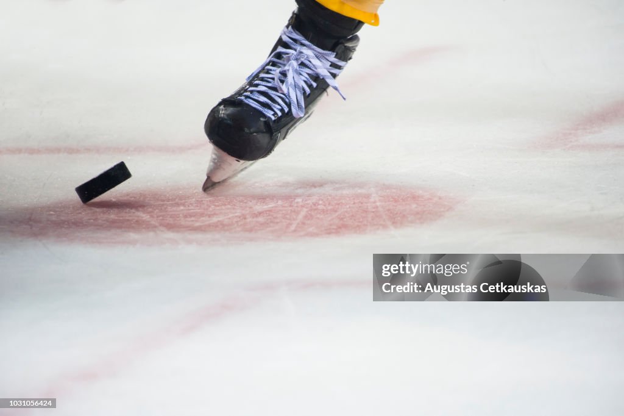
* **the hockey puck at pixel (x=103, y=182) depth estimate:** 1.43m.
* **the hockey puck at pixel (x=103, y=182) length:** 0.07m.
